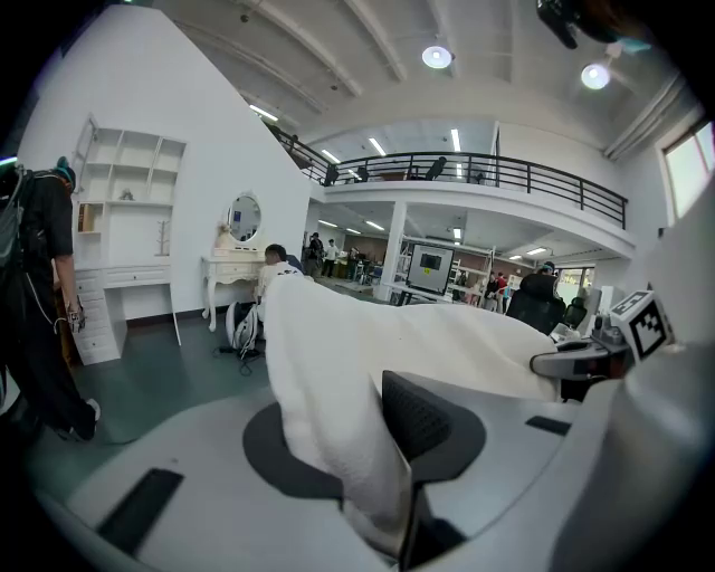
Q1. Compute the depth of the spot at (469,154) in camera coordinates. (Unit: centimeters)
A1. 251.0 centimeters.

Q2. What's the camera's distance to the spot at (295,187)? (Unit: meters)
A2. 2.250 meters.

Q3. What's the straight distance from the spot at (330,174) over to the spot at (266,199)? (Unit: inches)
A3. 131.9 inches.

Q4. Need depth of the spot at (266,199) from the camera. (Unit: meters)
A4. 1.931 meters.

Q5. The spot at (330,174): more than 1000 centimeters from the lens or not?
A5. No.

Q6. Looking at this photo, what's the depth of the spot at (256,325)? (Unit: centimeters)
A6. 131.2 centimeters.

